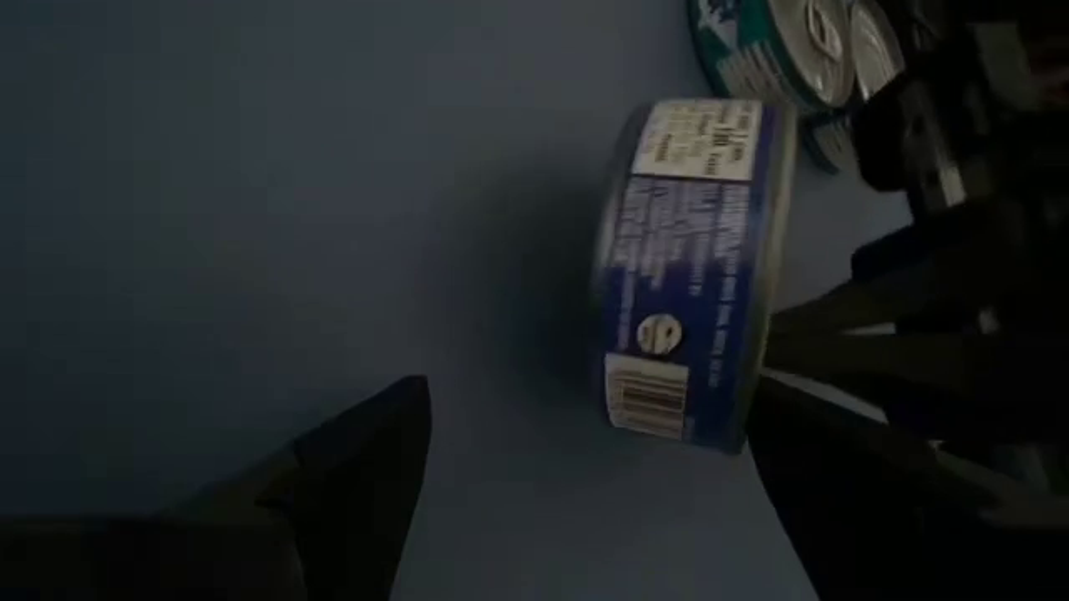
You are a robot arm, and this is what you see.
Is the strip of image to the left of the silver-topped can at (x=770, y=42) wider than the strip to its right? Yes.
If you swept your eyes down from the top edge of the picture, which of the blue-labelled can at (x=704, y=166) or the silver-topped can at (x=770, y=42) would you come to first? The silver-topped can.
